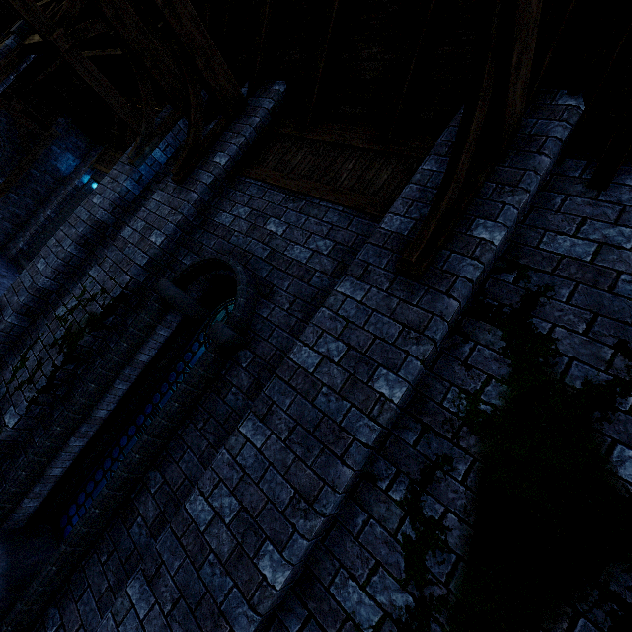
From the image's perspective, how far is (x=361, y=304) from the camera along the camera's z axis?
2.74m

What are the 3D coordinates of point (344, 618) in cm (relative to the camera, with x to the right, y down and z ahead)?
(19, 205, 214)

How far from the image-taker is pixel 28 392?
4.14 metres

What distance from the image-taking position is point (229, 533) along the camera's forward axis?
2.38 metres

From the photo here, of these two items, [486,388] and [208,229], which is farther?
[208,229]

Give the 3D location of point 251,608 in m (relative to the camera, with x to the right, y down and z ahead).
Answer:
(-0.43, 1.97, 2.12)

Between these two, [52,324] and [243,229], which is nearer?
[243,229]

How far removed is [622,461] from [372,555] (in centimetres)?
170

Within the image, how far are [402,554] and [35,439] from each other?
15.4 ft

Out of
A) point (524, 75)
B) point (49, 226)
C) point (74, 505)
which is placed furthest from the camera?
point (49, 226)

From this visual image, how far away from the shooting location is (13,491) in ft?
11.8

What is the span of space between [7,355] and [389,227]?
255 inches

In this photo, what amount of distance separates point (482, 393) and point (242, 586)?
2195mm

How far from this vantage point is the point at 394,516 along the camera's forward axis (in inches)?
89.3

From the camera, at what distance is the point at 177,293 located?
155 inches

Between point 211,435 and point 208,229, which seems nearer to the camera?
point 211,435

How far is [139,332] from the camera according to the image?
391 cm

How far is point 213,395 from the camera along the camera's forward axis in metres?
3.31

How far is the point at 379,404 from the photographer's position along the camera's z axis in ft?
7.68

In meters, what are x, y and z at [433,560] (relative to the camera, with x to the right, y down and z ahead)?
(0.77, 1.61, 2.09)

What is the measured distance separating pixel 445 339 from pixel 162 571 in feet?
9.55

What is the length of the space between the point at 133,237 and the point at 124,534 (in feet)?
12.4

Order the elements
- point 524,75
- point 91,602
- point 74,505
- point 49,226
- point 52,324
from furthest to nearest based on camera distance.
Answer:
point 49,226 > point 52,324 > point 74,505 > point 91,602 > point 524,75
